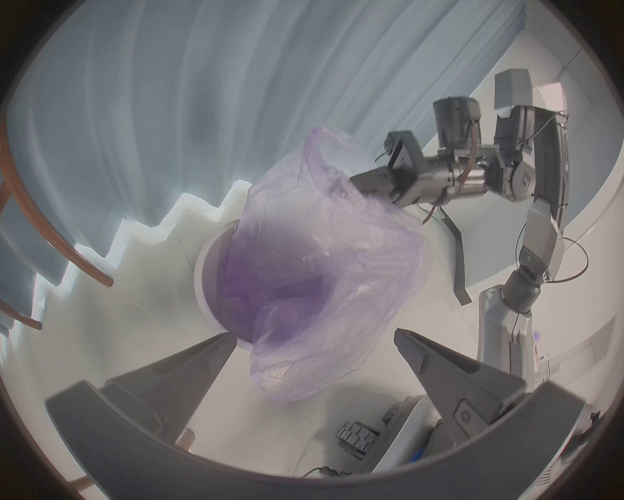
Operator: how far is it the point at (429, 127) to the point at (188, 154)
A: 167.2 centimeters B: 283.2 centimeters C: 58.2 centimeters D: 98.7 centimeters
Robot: A
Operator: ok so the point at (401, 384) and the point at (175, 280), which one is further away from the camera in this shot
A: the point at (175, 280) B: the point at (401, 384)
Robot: B
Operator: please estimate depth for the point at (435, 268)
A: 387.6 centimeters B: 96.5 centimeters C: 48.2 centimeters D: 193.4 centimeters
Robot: B
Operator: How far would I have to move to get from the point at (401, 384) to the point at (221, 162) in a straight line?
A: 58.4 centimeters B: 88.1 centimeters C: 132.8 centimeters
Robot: B
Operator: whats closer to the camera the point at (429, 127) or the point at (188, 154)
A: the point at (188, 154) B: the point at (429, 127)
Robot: A
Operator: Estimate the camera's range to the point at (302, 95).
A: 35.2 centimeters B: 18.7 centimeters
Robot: A
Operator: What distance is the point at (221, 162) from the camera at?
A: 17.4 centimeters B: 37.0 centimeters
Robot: B
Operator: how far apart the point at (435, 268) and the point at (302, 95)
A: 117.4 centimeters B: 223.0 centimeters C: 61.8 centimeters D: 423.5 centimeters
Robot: A
